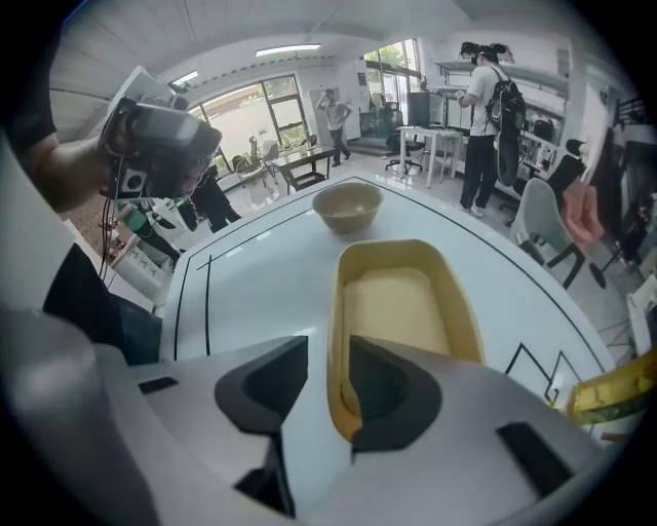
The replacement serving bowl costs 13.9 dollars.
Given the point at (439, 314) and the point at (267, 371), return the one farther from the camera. the point at (439, 314)
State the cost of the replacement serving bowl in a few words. 13.9 dollars
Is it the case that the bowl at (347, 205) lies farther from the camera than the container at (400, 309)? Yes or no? yes
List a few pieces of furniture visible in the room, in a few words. Tables, chairs, shelves
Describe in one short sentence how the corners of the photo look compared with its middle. The corners are dark, while the middle is brightly lit.
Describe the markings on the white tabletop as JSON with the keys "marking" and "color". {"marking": "lines", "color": "black"}
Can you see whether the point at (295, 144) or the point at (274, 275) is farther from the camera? the point at (295, 144)
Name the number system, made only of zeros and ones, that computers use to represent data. Binary
